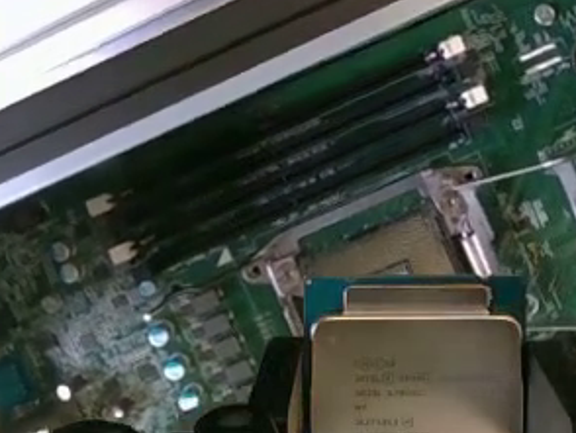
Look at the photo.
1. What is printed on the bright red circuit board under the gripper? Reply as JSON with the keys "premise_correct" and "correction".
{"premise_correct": false, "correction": "The circuit board is green, not red."}
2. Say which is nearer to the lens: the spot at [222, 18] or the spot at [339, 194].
the spot at [222, 18]
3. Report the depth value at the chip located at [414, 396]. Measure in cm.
14.3 centimetres
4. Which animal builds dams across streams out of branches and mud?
The beaver
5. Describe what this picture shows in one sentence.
A gripper holds a computer processor with a metal lid above a green motherboard that has an open CPU socket and a row of memory slots.
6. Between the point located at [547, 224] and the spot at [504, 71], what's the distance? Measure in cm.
6.3 centimetres
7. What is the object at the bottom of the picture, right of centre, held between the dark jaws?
A computer processor (CPU)
